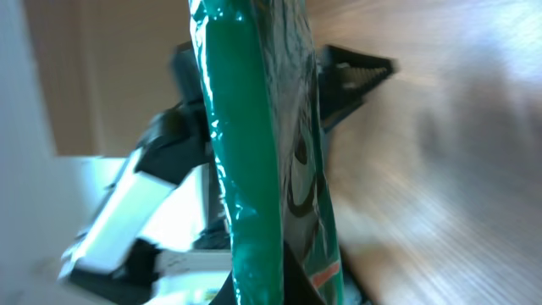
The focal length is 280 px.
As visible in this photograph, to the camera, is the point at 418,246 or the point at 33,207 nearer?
the point at 418,246

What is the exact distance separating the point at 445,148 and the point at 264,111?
36.1 cm

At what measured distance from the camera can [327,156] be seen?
623 mm

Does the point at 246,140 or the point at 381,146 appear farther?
the point at 381,146

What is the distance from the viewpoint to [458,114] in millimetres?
326

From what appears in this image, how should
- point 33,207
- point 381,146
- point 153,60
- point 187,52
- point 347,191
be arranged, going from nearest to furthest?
point 187,52 → point 381,146 → point 347,191 → point 153,60 → point 33,207

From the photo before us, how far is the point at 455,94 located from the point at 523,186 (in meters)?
0.13

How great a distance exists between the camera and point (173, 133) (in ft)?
0.94

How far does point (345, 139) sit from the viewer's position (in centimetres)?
55.3

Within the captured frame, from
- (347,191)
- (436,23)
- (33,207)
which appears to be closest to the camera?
(436,23)

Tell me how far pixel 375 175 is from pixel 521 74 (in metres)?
0.24

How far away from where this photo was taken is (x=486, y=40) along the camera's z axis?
0.30m

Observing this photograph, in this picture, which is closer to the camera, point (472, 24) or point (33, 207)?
point (472, 24)

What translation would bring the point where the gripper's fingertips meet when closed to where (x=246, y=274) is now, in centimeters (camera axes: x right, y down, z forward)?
(-0.5, -0.8, -3.4)

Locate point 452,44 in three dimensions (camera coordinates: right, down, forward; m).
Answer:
(0.227, -0.132, 0.335)

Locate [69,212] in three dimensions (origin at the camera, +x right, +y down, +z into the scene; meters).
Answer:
(-1.728, 0.526, 2.357)

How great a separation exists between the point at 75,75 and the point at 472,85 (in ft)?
3.10

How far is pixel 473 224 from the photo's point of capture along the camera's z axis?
0.31 meters

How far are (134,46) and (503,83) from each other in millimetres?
855

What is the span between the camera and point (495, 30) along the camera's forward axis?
11.39 inches

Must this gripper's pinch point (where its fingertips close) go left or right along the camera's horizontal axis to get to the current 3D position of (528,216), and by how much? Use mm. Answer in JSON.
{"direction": "right", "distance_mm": 247}

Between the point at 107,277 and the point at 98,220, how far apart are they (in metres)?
0.10

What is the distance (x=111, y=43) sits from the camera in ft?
2.57

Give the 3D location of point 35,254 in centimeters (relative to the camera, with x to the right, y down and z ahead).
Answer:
(-205.9, 91.3, 241.0)

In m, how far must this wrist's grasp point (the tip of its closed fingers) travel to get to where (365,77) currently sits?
0.23

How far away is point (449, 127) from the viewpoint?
0.34m

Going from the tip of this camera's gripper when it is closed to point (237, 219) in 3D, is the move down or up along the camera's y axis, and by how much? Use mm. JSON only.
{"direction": "up", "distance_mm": 20}
